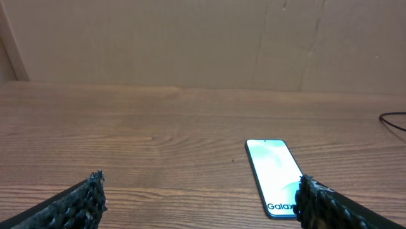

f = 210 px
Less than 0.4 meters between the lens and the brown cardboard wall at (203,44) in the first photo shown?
no

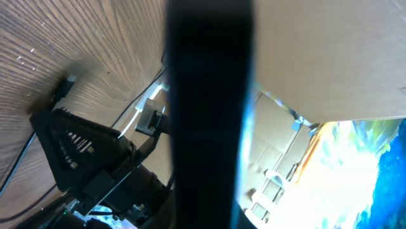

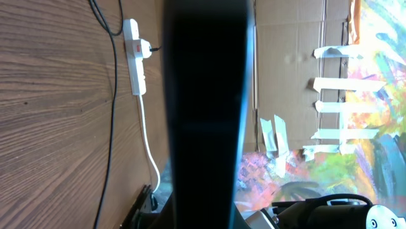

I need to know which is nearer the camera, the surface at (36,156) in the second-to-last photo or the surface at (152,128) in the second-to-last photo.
That would be the surface at (152,128) in the second-to-last photo.

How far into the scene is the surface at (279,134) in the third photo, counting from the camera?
Depth: 1.046 meters.

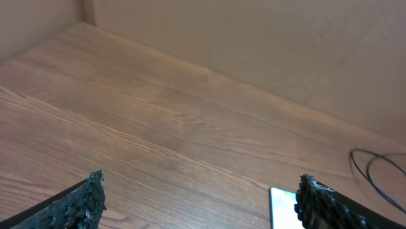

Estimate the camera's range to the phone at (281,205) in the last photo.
Estimated at 0.453 meters.

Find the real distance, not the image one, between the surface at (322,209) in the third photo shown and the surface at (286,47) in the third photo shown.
0.882 meters or so.

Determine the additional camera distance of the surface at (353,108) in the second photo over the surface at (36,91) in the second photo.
0.617 meters more distance.

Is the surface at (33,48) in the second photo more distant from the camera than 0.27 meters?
no

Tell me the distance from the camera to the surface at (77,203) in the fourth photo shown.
Roughly 0.078 meters from the viewpoint.

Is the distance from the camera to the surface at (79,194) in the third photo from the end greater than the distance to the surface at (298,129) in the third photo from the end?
no

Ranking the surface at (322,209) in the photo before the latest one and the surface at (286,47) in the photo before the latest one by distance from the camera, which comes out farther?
The surface at (286,47) in the photo before the latest one is deeper.

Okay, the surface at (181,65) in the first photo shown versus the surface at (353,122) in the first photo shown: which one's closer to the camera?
The surface at (353,122) in the first photo shown, I think.

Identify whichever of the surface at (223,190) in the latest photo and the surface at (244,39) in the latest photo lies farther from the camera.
Probably the surface at (244,39) in the latest photo.

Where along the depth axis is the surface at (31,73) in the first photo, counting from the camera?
The camera is 0.594 meters from the surface at (31,73) in the first photo.

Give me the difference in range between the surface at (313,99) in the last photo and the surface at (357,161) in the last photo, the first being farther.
That's about 0.112 meters.

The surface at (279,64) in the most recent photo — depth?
The surface at (279,64) in the most recent photo sits about 0.678 meters away.

